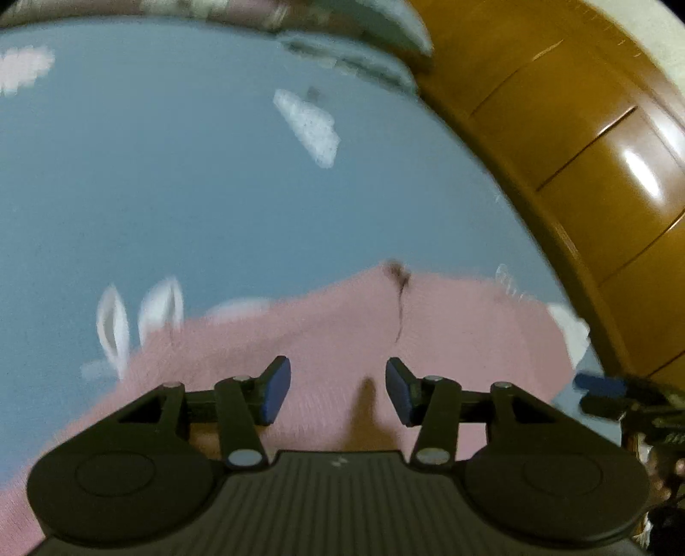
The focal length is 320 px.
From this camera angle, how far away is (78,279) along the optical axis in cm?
12.1

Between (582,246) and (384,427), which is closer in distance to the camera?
(384,427)

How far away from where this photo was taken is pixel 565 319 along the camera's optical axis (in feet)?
1.485

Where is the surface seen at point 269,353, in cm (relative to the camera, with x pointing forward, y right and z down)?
(15.5, -3.5, 3.2)

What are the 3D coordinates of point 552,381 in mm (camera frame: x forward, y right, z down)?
(311, 256, 111)

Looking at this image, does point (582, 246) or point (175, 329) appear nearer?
point (175, 329)

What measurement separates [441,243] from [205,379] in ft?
0.936

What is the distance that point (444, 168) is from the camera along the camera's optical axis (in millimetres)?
504

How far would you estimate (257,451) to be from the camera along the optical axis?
0.063 meters

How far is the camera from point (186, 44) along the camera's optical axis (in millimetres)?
304

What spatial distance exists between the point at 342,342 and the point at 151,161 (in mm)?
179

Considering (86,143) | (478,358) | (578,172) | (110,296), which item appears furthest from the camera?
(578,172)

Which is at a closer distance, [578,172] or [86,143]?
[86,143]

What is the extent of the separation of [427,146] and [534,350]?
40.0 centimetres

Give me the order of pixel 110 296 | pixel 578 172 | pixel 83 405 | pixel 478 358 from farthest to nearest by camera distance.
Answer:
1. pixel 578 172
2. pixel 478 358
3. pixel 110 296
4. pixel 83 405

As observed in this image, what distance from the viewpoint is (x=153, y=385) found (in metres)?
0.114

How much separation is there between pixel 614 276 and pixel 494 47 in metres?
0.648

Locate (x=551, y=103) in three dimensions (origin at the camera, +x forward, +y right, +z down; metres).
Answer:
(0.536, 0.500, -0.441)

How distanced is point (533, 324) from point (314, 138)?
34.6 centimetres

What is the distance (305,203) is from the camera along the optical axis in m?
0.244

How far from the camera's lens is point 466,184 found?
0.527 meters

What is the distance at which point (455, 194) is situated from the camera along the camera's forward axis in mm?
460

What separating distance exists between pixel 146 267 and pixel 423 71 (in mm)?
921
